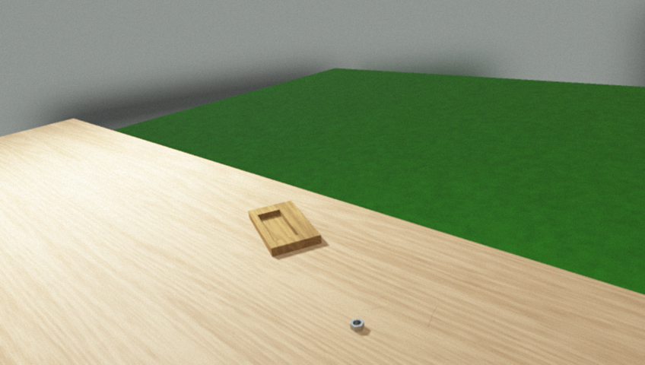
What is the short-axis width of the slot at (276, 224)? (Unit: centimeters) 3
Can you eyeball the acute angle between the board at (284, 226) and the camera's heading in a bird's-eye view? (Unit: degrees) 18
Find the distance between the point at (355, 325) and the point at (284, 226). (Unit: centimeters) 20
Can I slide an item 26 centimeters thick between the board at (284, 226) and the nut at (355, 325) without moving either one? no
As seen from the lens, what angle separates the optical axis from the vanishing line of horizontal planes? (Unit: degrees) 22
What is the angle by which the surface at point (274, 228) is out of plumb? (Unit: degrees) 90
